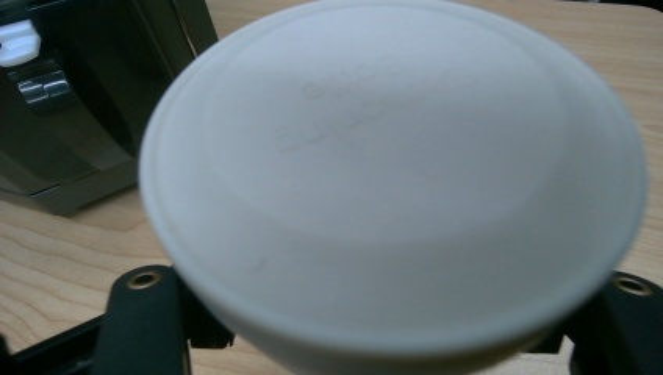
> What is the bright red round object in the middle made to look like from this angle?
The round object in the middle isn't red; it's white or pale grey, and it looks like a smooth disc or lid from here.
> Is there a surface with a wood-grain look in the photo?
Yes, the surface underneath has a light wood-grain look.
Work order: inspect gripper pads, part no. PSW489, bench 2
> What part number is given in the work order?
PSW489.
> How far from the camera would you say the point at (71, 133) is?
In camera coordinates, the point at (71, 133) has a depth of 0.133m.
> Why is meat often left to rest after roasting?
Resting helps the meat hold on to its juices when it is cut.
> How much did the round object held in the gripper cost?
The photo can't show its price.
